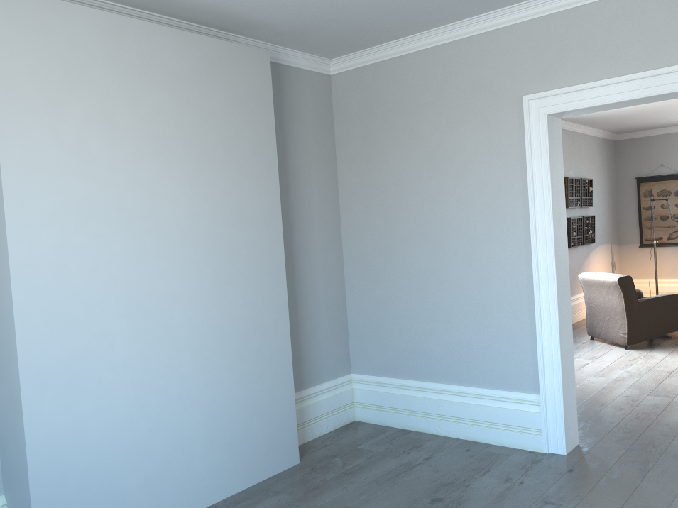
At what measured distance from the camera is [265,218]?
3855 mm

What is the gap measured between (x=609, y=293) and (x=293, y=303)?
4.04 metres

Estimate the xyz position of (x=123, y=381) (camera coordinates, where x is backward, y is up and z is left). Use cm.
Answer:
(-309, -62, 105)

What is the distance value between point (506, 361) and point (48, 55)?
3101mm

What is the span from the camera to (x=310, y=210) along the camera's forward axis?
15.0 feet

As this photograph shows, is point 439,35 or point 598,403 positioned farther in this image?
point 598,403

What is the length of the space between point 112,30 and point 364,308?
2.58 m

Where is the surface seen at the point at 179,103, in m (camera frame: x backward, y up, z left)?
(-3.40, 0.81, 0.85)

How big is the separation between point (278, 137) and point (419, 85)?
1.03m

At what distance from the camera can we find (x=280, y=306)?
3929 mm

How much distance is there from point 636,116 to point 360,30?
583 cm

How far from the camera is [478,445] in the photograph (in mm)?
4088

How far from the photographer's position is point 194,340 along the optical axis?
11.2 feet

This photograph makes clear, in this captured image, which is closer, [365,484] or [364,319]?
[365,484]

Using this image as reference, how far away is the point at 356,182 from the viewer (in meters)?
4.72

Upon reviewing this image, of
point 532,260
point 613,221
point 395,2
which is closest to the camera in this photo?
point 395,2

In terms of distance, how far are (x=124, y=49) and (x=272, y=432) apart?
231 centimetres

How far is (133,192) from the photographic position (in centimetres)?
317

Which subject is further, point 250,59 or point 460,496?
point 250,59

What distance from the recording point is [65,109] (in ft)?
9.55

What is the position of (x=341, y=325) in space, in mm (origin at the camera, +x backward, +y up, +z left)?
(-4813, -546, -22)

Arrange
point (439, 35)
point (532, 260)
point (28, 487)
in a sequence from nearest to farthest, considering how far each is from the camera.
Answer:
point (28, 487), point (532, 260), point (439, 35)

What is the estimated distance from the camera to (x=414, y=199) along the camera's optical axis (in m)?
4.40
